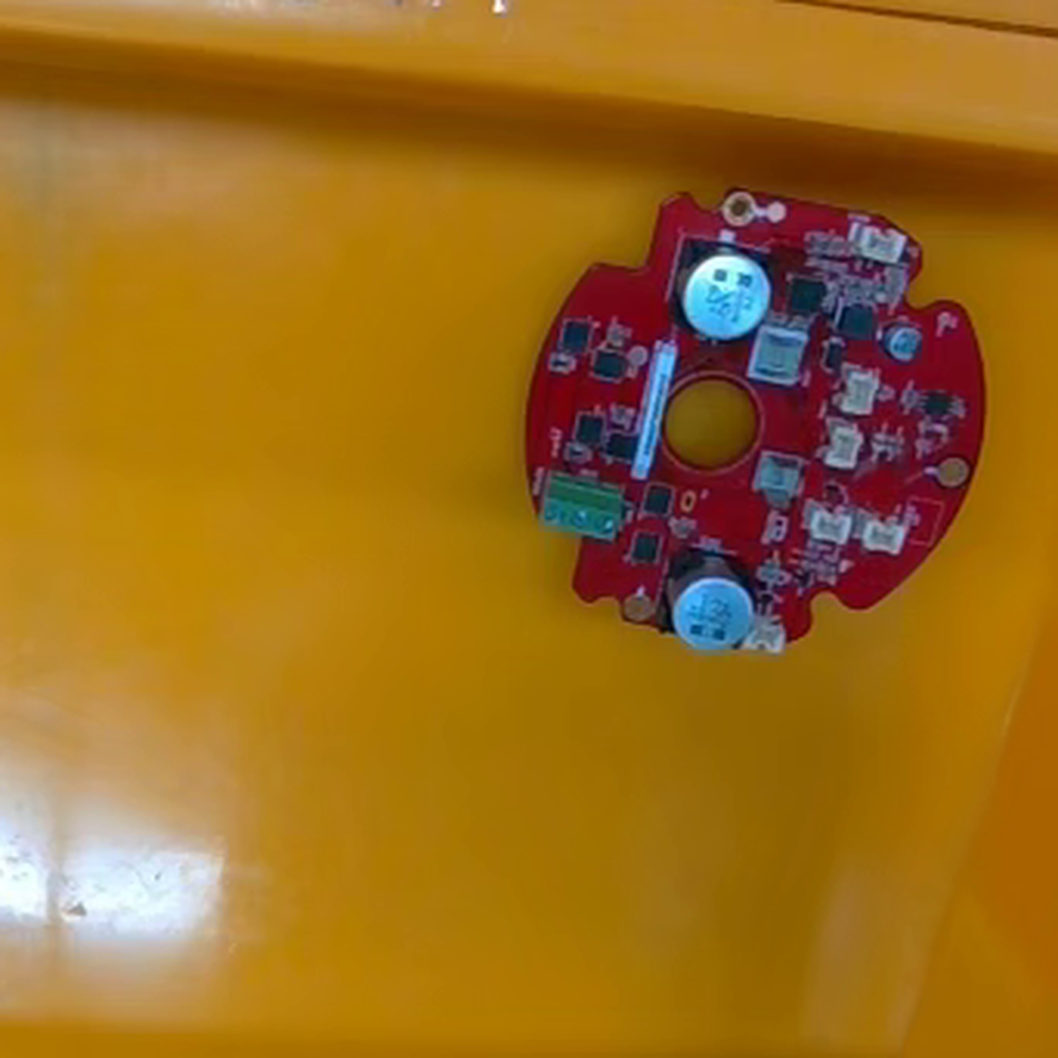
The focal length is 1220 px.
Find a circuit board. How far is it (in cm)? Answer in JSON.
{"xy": [867, 425], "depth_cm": 24.3}
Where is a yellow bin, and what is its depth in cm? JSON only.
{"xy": [150, 187], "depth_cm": 23.3}
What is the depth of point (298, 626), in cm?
26.7
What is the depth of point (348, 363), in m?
0.247
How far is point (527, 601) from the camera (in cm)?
26.7
